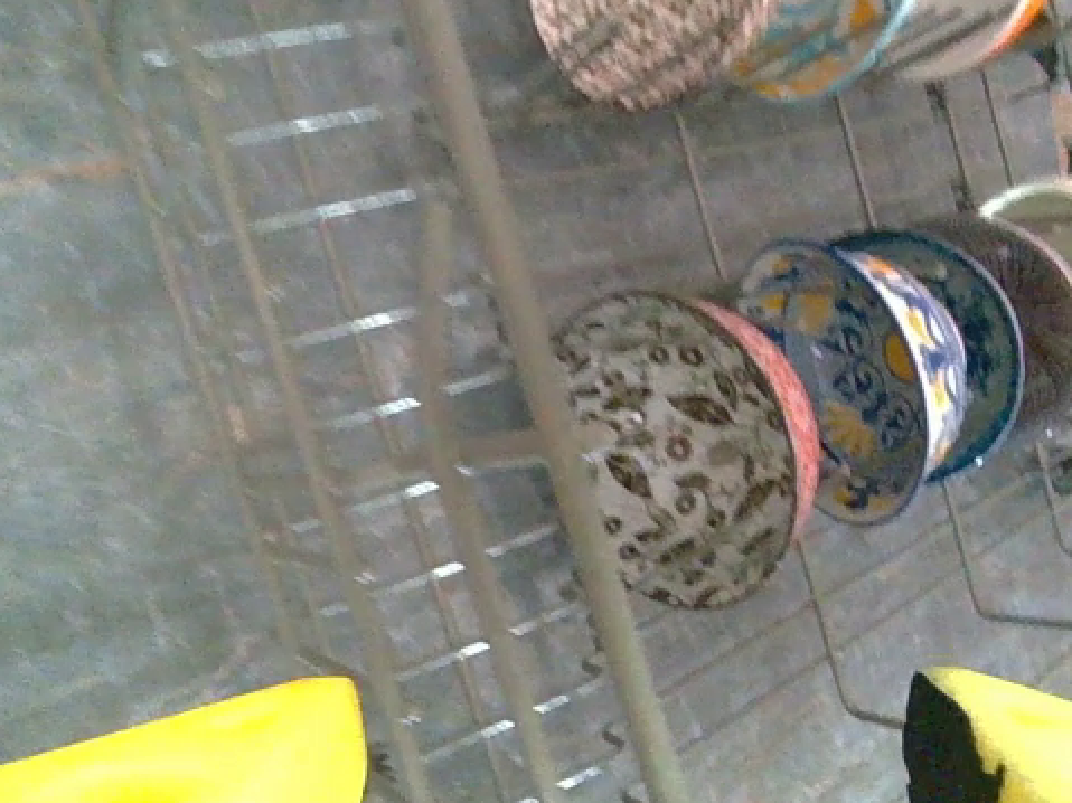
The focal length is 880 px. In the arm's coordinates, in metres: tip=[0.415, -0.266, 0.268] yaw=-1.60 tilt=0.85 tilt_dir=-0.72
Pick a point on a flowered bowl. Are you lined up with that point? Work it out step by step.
Flowered bowl: at (911, 356)
Where the gripper would land, going straight down: (201, 597)
Offset right in the picture ≈ 0.206 m
Offset up in the picture ≈ 0.082 m
Picture right, in the arm's axes = (cos(yaw), sin(yaw)) = (cos(-1.60), sin(-1.60)) = (-0.029, -1.000)
Picture up, in the arm's axes = (-sin(yaw), cos(yaw)) = (1.000, -0.029)
Move = offset right × picture right + offset up × picture up = 0.206 × (-0.029, -1.000) + 0.082 × (1.000, -0.029) = (0.076, -0.208) m
New position = tip + move = (0.415, -0.266) + (0.076, -0.208) = (0.491, -0.474) m
Length of the move = √(0.076² + (-0.208)²) = 0.221 m
Lined up (within 0.02 m)? 0.221 ≥ 0.02, so no
